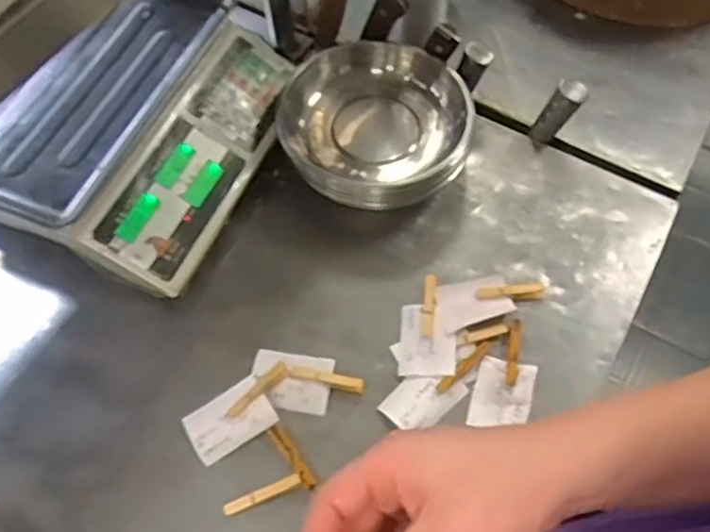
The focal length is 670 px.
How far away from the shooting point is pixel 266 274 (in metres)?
0.714

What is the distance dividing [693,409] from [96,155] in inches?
22.48

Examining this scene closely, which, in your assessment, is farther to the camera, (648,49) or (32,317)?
(648,49)

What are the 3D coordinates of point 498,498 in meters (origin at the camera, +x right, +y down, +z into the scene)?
(0.066, 0.106, 0.303)

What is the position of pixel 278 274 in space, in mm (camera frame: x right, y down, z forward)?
(-81, 10, 713)

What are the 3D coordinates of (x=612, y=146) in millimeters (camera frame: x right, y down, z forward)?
(314, -146, 802)

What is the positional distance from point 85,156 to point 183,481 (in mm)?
324

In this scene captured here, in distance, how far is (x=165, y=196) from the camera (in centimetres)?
69.7

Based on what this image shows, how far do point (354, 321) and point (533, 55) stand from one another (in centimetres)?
44.5

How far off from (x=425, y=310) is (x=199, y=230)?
249mm

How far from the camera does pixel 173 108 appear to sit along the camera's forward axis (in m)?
0.713

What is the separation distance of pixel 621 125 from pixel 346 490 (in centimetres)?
65.9

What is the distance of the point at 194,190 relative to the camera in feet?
2.334

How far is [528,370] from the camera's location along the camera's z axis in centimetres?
66.0

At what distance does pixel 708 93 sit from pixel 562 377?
1.456 feet

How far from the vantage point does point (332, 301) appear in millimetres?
698

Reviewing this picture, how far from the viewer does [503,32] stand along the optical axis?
34.94 inches

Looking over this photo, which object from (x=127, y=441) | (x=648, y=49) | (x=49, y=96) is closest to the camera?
(x=127, y=441)

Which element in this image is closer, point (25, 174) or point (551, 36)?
point (25, 174)

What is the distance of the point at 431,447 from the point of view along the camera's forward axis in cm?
32.0

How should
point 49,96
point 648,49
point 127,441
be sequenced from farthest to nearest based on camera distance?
1. point 648,49
2. point 49,96
3. point 127,441

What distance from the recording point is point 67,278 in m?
0.696

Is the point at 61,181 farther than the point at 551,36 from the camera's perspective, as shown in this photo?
No
